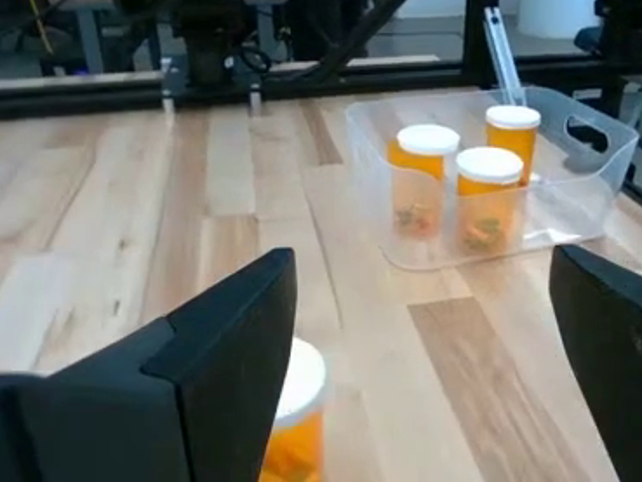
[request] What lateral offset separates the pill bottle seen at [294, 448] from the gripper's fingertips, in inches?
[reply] left by 1.7 in
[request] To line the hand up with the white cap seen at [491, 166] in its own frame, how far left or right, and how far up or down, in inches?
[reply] right by 2.7 in, down by 2.9 in
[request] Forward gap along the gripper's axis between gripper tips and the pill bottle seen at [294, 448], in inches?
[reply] 3.0 in
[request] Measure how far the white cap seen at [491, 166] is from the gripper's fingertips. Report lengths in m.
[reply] 0.293 m
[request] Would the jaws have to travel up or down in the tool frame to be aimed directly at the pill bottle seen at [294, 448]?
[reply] down
